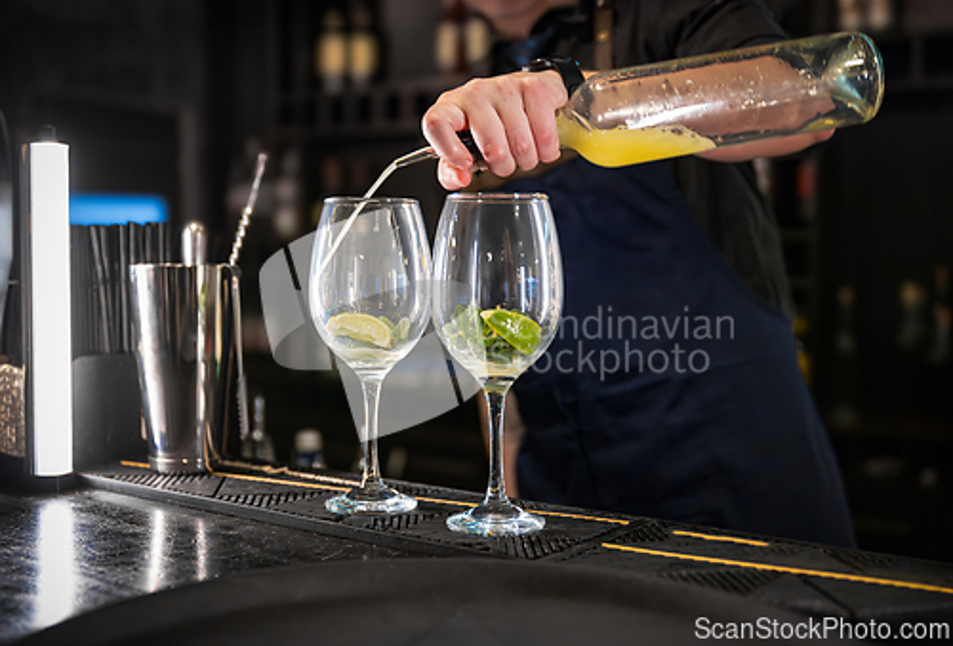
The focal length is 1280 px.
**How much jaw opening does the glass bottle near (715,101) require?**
Approx. 6.6 centimeters

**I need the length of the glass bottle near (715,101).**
Approx. 36.6 centimeters

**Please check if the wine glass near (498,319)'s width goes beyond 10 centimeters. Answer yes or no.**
No

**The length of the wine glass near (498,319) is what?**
Approx. 21.6 centimeters

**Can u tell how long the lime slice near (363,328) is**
Approx. 4.4 centimeters

